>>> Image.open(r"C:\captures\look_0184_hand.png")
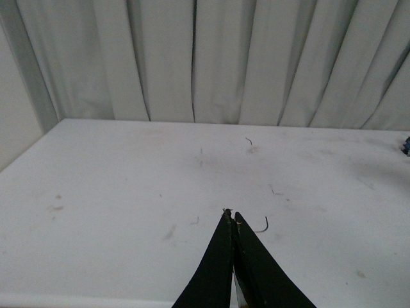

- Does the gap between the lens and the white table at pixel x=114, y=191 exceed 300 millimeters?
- yes
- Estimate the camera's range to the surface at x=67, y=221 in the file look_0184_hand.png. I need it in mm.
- 409 millimeters
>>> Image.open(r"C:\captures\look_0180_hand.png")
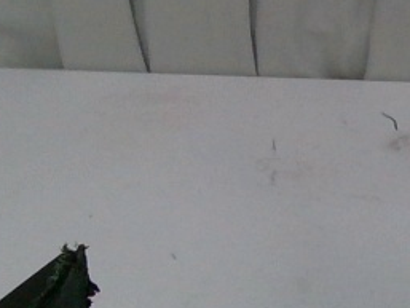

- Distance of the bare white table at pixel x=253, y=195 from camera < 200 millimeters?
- no
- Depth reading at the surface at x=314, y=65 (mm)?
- 696 millimeters
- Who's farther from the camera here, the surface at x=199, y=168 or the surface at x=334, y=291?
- the surface at x=199, y=168
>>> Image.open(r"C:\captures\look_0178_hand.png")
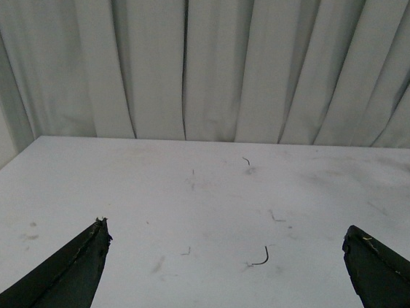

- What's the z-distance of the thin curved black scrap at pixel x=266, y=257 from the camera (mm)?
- 416 millimeters
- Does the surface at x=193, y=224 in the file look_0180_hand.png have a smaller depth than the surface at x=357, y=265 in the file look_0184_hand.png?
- no
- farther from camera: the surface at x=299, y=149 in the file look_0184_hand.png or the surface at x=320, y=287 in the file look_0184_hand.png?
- the surface at x=299, y=149 in the file look_0184_hand.png
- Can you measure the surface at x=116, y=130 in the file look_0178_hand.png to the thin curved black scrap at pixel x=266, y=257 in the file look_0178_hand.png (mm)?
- 464 millimeters
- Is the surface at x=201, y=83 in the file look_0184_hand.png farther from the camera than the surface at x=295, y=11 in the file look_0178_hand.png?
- yes
